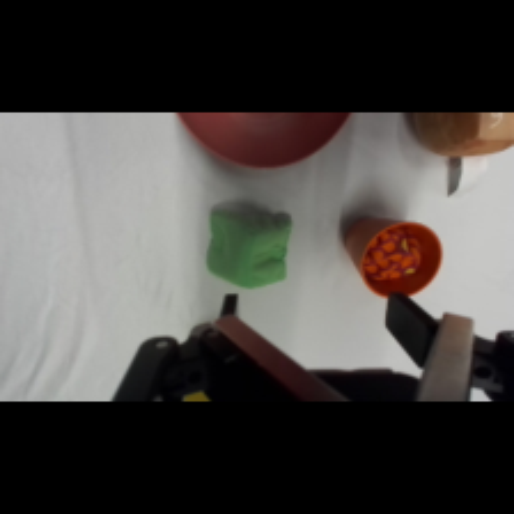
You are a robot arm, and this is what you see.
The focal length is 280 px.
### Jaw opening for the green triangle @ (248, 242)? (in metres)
0.091 m

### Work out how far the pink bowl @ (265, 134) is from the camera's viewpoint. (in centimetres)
29.0 cm

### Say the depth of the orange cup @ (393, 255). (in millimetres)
282 mm

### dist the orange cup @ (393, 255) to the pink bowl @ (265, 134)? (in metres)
0.182 m

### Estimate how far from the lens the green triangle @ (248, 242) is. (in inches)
11.7 in

